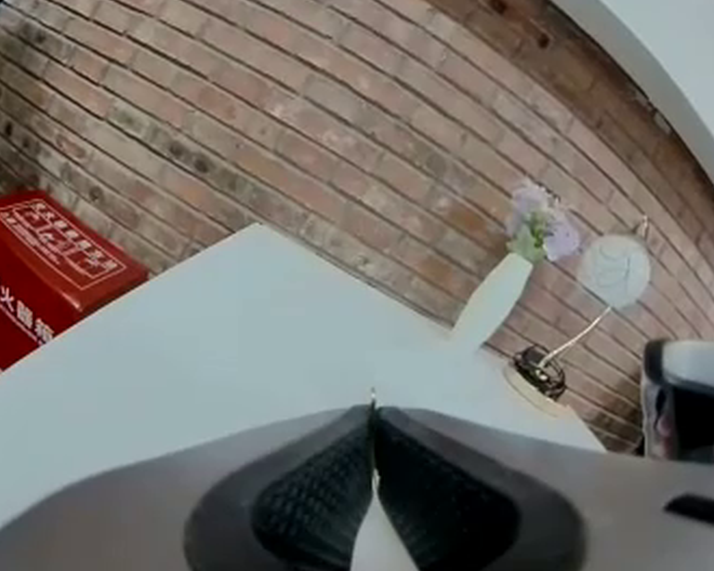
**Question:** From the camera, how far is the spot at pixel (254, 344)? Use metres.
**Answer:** approx. 0.321 metres

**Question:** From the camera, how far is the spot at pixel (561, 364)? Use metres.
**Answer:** approx. 0.756 metres

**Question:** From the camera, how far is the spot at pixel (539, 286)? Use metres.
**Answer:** approx. 0.679 metres

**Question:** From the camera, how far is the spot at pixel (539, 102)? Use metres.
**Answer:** approx. 0.542 metres

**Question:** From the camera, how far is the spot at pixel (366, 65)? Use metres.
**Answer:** approx. 0.523 metres

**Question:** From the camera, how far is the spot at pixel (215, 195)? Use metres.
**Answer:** approx. 0.604 metres

